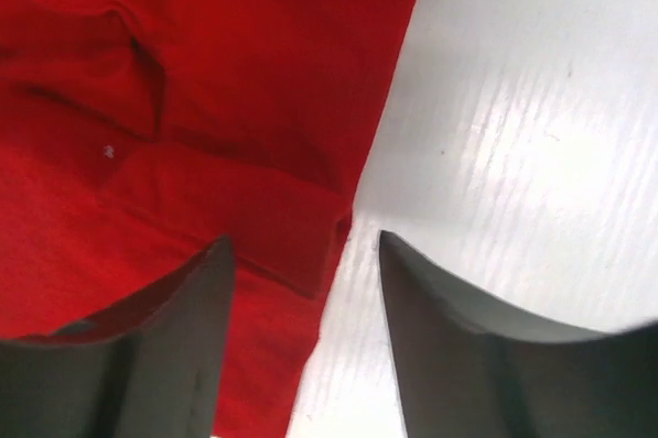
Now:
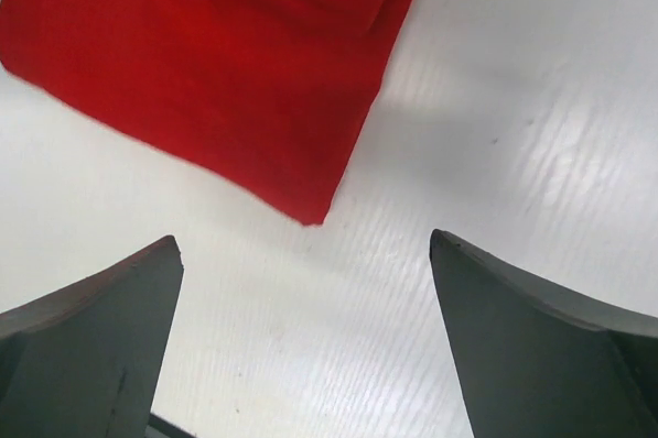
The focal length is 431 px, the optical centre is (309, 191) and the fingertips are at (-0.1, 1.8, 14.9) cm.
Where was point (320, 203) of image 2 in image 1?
[281, 421]
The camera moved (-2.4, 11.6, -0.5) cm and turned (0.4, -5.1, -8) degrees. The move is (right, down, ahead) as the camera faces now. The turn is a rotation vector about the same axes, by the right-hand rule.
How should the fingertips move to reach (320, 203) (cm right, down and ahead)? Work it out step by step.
Same point in image 1: (281, 421)
Lens distortion: small
With the camera's turn undone = (281, 421) rotated by (-0.4, 5.1, 8) degrees = (287, 420)
Parallax in y = 420 - 203 = 217 px
Pixels from centre = 420 - 191 = 229 px
Depth = (focal length × move down - pixels from centre × move ahead) / parallax = (431 × 11.6 - 229 × (-0.5)) / 217 = (4999.6 - (-114.5)) / 217 = 5114.1 / 217 = 23.6 cm
Right of the camera = (x - centre x) × depth / focal length = (320 - 309) × 23.6 / 431 = 0.6 cm
Down from the camera = (y - centre y) × depth / focal length = (203 - 191) × 23.6 / 431 = 0.7 cm
Offset = (right, down, depth) - fingertips = (0.6, 0.7, 23.6) - (-0.1, 1.8, 14.9) = (0.7, -1.1, 8.7) cm
Between the fingers? no
